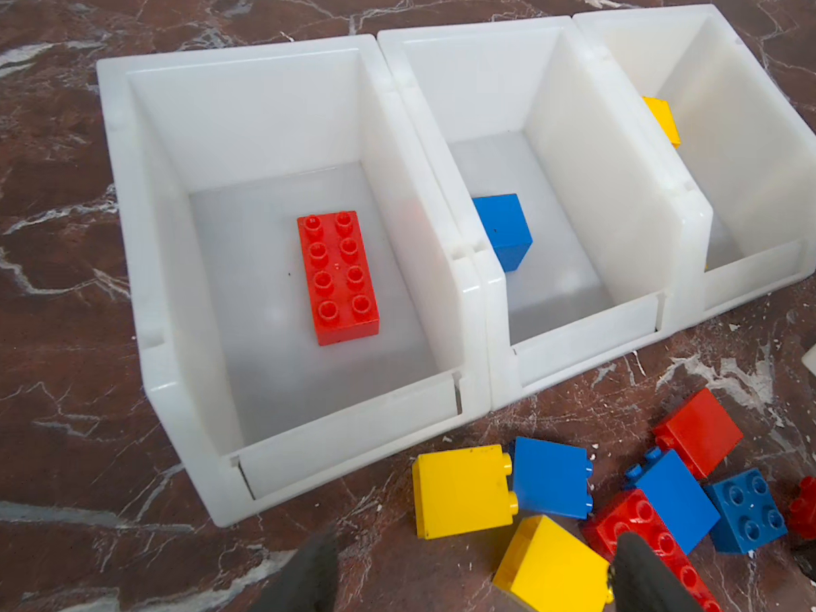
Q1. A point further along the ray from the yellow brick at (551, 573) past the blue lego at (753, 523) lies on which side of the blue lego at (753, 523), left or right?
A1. right

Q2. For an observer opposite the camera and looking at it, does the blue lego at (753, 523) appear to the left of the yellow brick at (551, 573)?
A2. yes

